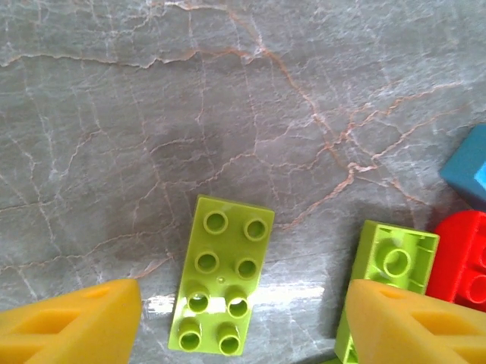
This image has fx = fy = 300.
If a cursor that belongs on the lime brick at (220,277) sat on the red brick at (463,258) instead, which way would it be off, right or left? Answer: Right.
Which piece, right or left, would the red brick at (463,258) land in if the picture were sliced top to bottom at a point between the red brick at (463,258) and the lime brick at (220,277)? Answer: Right.
